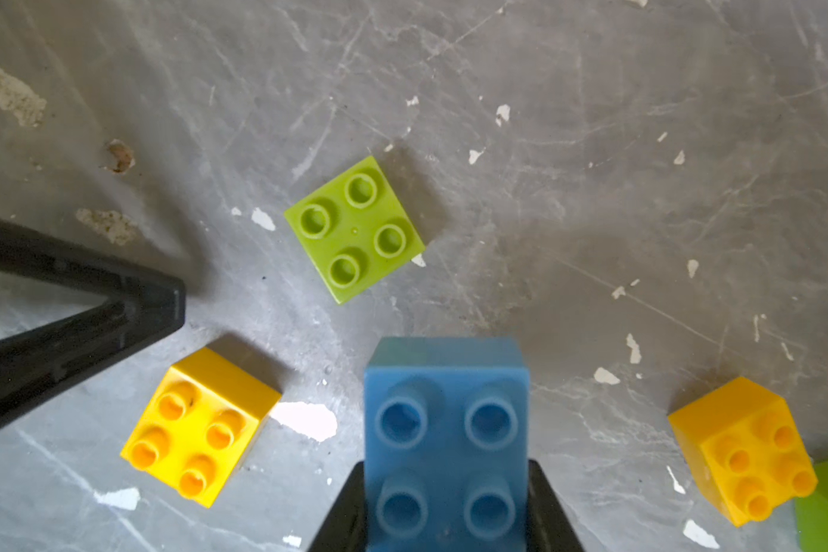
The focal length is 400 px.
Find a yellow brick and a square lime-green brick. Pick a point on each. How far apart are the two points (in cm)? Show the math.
Yellow brick: at (209, 405), depth ≈ 12.5 cm
Square lime-green brick: at (356, 233), depth ≈ 12.2 cm
Gap in the image plane ≈ 6.8 cm
Depth gap = 12.5 − 12.2 = 0.3 cm
Straight-line distance = √(gap in the image plane² + depth gap²) = √(6.8² + 0.3²) = 6.8 cm
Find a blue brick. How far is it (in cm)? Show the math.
Position in the image: (444, 390)
Edges: (365, 473), (527, 473)
Span in the image = 527 − 365 = 162 px
True span ≈ 3.1 cm
Depth = focal length × true span ÷ span in the image = 400 × 3.1 ÷ 162 = 7.7 cm
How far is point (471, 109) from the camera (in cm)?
14.1
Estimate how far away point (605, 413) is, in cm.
15.2
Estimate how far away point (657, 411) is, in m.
0.153
